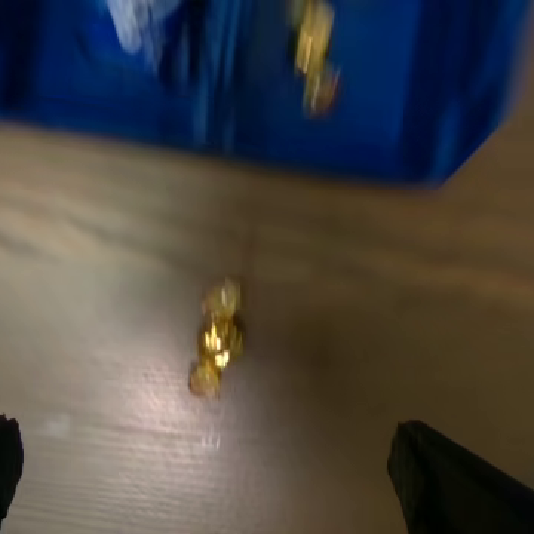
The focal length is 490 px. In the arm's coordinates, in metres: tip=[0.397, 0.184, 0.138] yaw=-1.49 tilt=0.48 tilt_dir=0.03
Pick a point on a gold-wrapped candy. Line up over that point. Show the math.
Gold-wrapped candy: pixel (218, 340)
Spot straight below the gripper: (207, 326)
Error right in the image ≈ 0.006 m
Error up in the image ≈ -0.007 m
Image right, in the arm's axes = (cos(yaw), sin(yaw)) = (cos(-1.49), sin(-1.49)) = (0.081, -0.997)
Image up, in the arm's axes = (-sin(yaw), cos(yaw)) = (0.997, 0.081)
Move = error right × image right + error up × image up = 0.006 × (0.081, -0.997) + (-0.007) × (0.997, 0.081) = (-0.006, -0.007) m
Target = tip + move = (0.397, 0.184) + (-0.006, -0.007) = (0.391, 0.177) m
Length of the move = √((-0.006)² + (-0.007)²) = 0.009 m
Lined up before the move (within 0.02 m)? 0.009 < 0.02, so yes
